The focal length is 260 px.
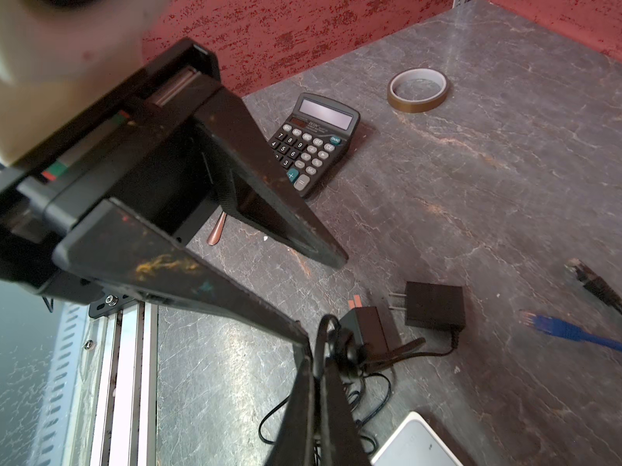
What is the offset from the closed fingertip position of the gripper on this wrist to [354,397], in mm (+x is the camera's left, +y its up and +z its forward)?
(-40, -91, 145)

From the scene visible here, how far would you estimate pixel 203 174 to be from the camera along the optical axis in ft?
0.404

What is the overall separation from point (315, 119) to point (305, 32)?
272 millimetres

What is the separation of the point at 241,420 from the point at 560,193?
1.326 ft

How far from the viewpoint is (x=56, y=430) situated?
279 mm

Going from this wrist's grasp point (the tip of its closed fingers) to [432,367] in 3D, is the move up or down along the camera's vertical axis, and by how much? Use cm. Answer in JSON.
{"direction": "down", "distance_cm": 6.5}

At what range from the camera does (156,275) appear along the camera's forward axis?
0.264ft

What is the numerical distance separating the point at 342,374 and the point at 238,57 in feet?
1.981

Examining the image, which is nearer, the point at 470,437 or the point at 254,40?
the point at 470,437

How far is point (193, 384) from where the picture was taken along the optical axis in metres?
0.276

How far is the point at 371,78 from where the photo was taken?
1.553 feet

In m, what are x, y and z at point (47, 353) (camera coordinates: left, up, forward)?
(0.322, -0.137, 0.325)

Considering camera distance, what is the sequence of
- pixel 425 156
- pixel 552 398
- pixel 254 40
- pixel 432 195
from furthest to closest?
pixel 254 40
pixel 425 156
pixel 432 195
pixel 552 398

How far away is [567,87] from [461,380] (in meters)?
0.414

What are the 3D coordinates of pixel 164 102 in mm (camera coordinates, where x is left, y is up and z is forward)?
(56, 47, 99)

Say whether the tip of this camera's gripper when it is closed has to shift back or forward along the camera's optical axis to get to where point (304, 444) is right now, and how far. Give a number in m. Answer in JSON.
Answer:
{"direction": "back", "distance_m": 0.034}

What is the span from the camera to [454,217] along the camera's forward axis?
30.5cm

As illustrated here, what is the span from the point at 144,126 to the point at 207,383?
0.854 feet

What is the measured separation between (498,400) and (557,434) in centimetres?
3.9

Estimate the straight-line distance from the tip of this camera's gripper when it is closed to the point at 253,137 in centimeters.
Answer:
8.7

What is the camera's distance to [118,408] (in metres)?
0.280

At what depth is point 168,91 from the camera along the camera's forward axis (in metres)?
0.102

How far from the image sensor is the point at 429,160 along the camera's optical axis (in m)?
0.352

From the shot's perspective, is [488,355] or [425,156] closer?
[488,355]

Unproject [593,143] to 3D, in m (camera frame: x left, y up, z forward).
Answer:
(-0.343, 0.103, 0.313)

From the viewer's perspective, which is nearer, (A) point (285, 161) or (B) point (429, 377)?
(B) point (429, 377)

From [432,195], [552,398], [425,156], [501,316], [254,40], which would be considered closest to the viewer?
[552,398]
